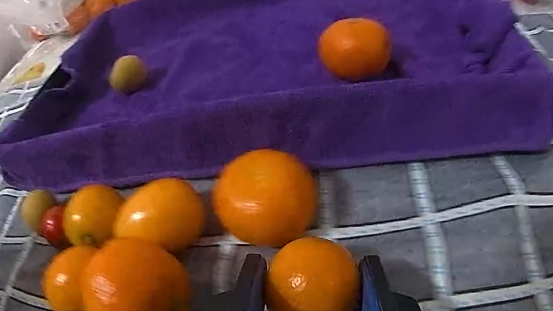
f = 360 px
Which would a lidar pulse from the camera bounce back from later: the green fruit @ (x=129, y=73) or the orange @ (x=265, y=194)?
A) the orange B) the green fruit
B
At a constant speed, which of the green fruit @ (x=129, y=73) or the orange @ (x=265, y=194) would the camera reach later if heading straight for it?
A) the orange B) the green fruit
B
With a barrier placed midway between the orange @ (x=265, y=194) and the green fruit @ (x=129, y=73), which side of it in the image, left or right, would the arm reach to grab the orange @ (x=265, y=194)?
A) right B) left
A
